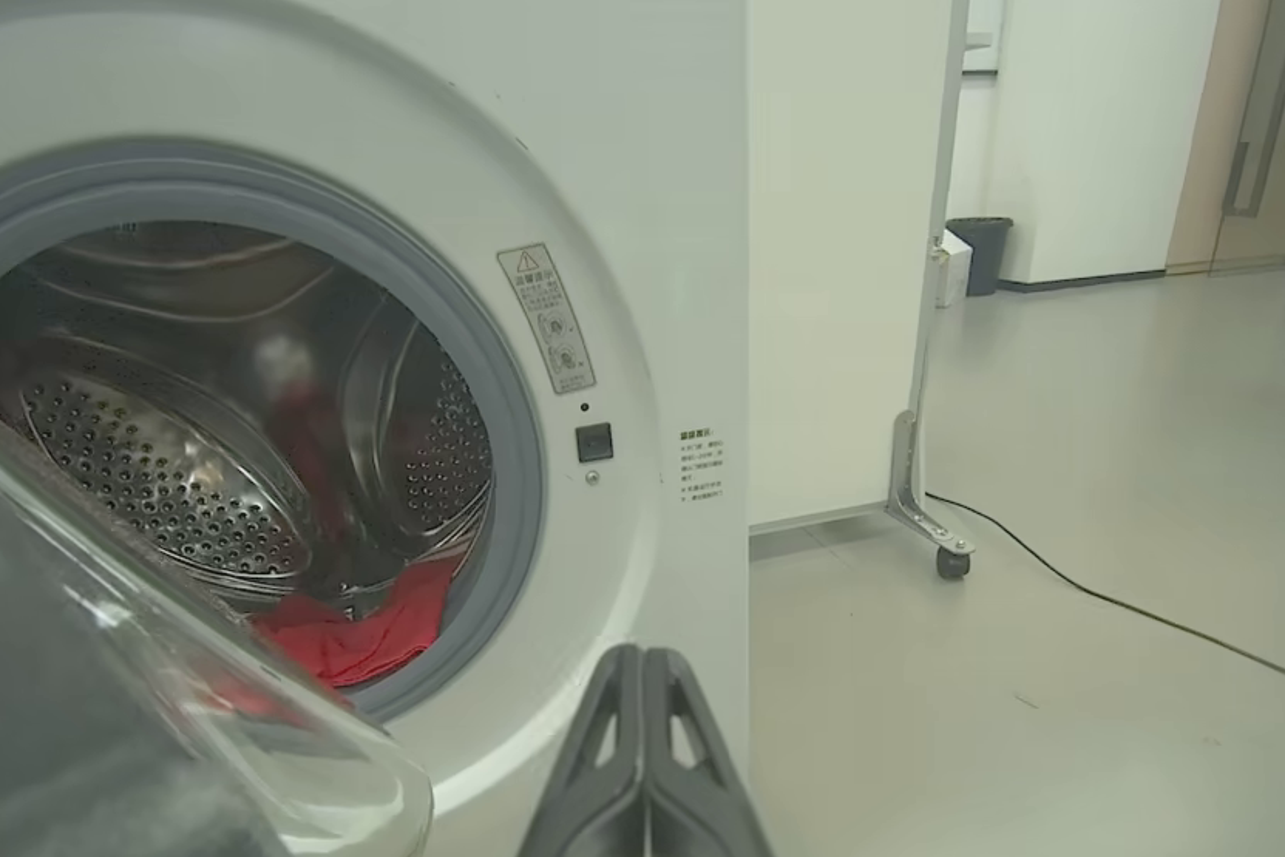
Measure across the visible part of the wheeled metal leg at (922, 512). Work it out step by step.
Real size ≈ 22.4 cm
Opposite edges: (893, 444), (950, 578)
Size in the image = sqrt((950 - 893)^2 + (578 - 444)^2) = 146 px
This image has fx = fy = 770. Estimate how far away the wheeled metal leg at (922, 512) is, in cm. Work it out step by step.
Depth = focal length * real size / size in the image = 770 * 22.4 / 146 = 118.1 cm
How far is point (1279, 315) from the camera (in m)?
2.365
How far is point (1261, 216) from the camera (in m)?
2.882
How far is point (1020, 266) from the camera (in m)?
2.770
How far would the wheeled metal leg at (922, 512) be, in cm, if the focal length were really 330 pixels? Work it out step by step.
Depth = focal length * real size / size in the image = 330 * 22.4 / 146 = 50.6 cm
